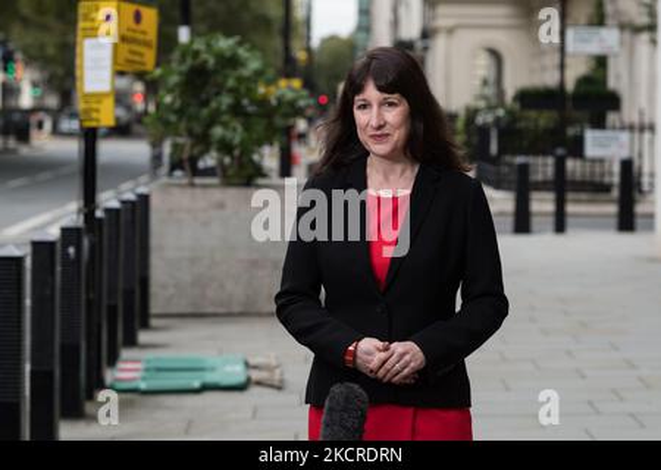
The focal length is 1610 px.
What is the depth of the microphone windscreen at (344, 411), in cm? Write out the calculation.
Endpoints: (344, 382), (344, 440)
Actual size ≈ 11.1 cm
Size in the image = 440 − 382 = 58 px
Distance = focal length × actual size ÷ size in the image = 1610 × 11.1 ÷ 58 = 308.1 cm
